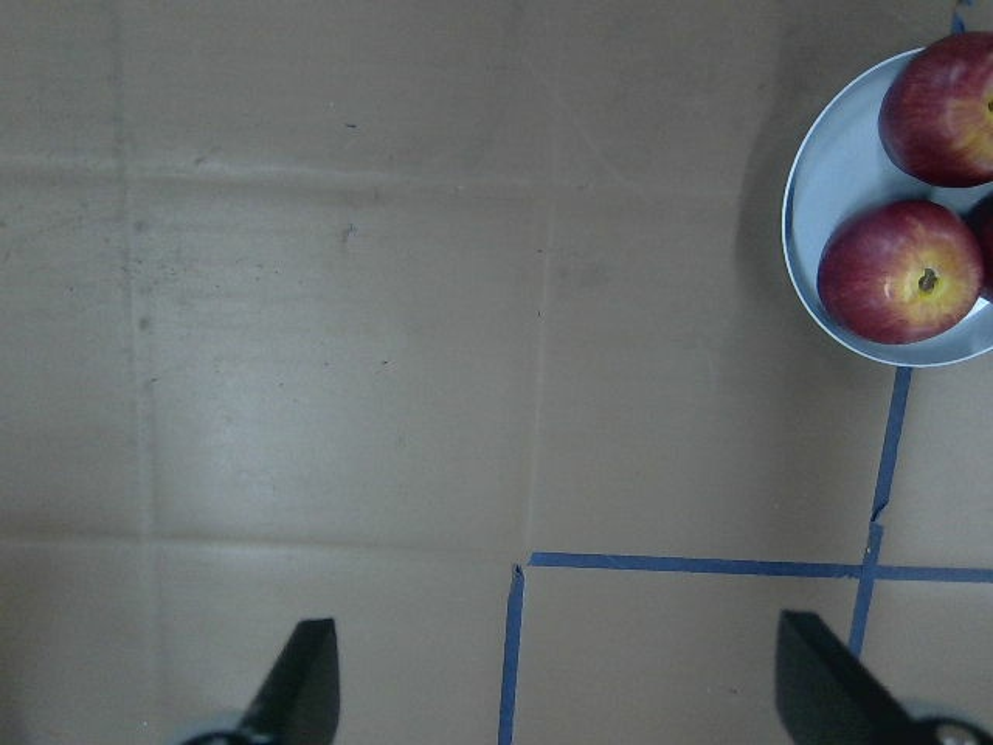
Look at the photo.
With respect to the gripper tips, the lateral displacement of the dark apple at pixel <902, 264> is 197 millimetres to the right.
The forward offset of the dark apple at pixel <902, 264> from the gripper's fingertips along the tool axis is 223 millimetres.
The vertical component of the dark apple at pixel <902, 264>'s offset from the gripper axis, in the wrist image, is 95 millimetres up.
